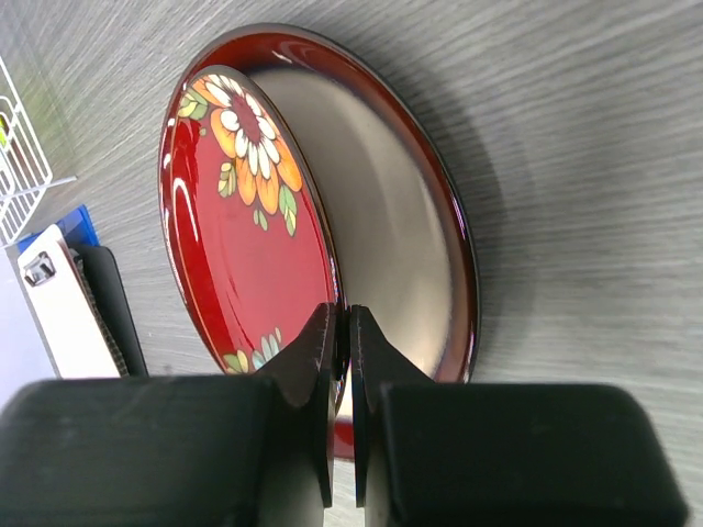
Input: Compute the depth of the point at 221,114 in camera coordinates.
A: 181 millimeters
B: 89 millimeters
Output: A
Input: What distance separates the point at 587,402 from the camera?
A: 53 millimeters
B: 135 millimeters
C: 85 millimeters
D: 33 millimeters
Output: D
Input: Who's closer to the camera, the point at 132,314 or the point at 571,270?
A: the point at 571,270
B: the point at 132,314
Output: A
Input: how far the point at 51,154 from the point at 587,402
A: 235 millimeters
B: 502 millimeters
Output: B
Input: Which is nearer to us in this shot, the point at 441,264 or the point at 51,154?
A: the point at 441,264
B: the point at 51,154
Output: A
